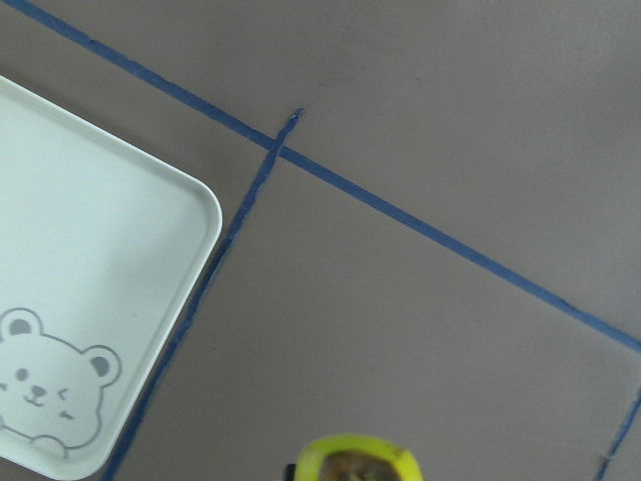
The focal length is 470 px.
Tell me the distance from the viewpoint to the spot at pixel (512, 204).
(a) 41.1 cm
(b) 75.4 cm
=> a
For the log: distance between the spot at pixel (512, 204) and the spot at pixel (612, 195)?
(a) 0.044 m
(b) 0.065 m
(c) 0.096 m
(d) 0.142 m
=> c
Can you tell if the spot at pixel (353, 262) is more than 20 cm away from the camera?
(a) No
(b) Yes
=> b
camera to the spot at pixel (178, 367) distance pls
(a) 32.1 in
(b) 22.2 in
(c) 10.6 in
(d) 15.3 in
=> d
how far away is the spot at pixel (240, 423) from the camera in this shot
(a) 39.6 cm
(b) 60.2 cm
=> a
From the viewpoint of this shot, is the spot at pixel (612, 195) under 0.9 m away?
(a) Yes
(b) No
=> a
